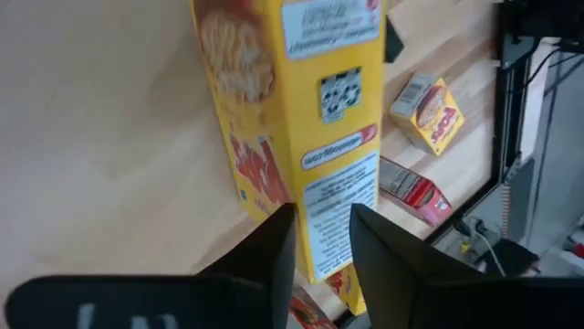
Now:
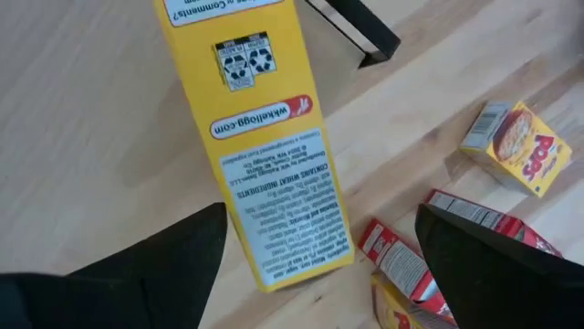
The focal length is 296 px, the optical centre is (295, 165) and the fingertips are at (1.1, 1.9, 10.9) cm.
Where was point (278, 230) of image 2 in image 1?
[334, 237]
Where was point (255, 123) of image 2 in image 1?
[337, 152]
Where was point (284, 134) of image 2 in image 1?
[354, 159]
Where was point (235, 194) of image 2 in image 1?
[310, 214]
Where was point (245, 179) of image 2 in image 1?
[319, 201]
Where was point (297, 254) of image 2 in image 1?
[342, 252]
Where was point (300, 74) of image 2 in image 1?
[375, 106]
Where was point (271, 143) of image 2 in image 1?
[344, 168]
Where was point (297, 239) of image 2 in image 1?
[345, 241]
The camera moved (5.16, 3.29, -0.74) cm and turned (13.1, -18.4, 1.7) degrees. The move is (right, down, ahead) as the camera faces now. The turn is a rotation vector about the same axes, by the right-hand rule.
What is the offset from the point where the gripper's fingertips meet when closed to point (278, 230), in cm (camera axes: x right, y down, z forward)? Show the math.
In image 1: (334, 237)
Lens distortion: small
Corrected for the turn = (334, 237) rotated by (-13.1, 18.4, -1.7) degrees = (452, 325)
Parallax in x = 452 − 278 = 174 px
Pixels from centre = 452 − 295 = 157 px
Depth = (focal length × move right − pixels from centre × move ahead) / parallax = (296 × 5.16 − 157 × (-0.74)) / 174 = (1527.36 − (-116.18)) / 174 = 1643.54 / 174 = 9.4 cm
Right of the camera = (x − centre x) × depth / focal length = (278 − 295) × 9.4 / 296 = -0.5 cm
Down from the camera = (y − centre y) × depth / focal length = (230 − 165) × 9.4 / 296 = 2.1 cm
Offset = (right, down, depth) − fingertips = (-0.5, 2.1, 9.4) − (1.1, 1.9, 10.9) = (-1.6, 0.2, -1.5) cm
Is that point where the fingertips would close? yes
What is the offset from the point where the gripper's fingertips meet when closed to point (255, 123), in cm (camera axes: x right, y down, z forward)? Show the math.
In image 1: (337, 152)
Lens distortion: small
Corrected for the turn = (337, 152) rotated by (-13.1, 18.4, -1.7) degrees = (445, 220)
Parallax in x = 445 − 255 = 190 px
Pixels from centre = 445 − 295 = 150 px
Depth = (focal length × move right − pixels from centre × move ahead) / parallax = (296 × 5.16 − 150 × (-0.74)) / 190 = (1527.36 − (-111)) / 190 = 1638.36 / 190 = 8.6 cm
Right of the camera = (x − centre x) × depth / focal length = (255 − 295) × 8.6 / 296 = -1.2 cm
Down from the camera = (y − centre y) × depth / focal length = (123 − 165) × 8.6 / 296 = -1.2 cm
Offset = (right, down, depth) − fingertips = (-1.2, -1.2, 8.6) − (1.1, 1.9, 10.9) = (-2.3, -3.1, -2.3) cm
Is that point where the fingertips would close? no
